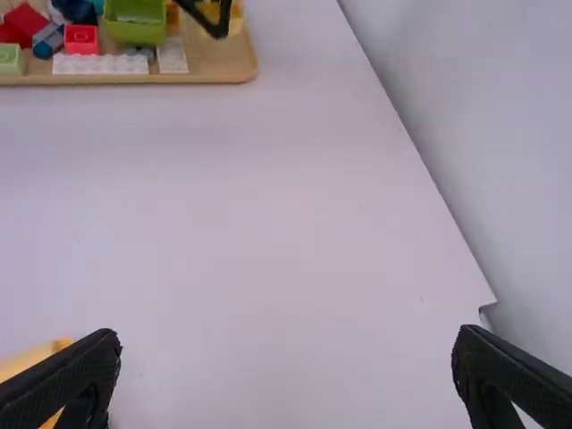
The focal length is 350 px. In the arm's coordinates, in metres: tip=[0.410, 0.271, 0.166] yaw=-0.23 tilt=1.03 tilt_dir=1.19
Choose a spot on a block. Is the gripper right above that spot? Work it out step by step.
Block: at (80, 37)
Going straight down, the gripper lands at: (227, 403)
Error right in the image: about -0.195 m
Error up in the image: about 0.356 m
Image right, in the arm's axes = (cos(yaw), sin(yaw)) = (cos(-0.23), sin(-0.23)) = (0.974, -0.228)
Image up, in the arm's axes = (-sin(yaw), cos(yaw)) = (0.228, 0.974)
Move = error right * image right + error up * image up = -0.195 * (0.974, -0.228) + 0.356 * (0.228, 0.974) = (-0.109, 0.391) m
New position = tip + move = (0.410, 0.271) + (-0.109, 0.391) = (0.301, 0.662) m
Distance to move = sqrt((-0.109)^2 + 0.391^2) = 0.406 m
Lined up (within 0.02 m)? 0.406 >= 0.02, so no
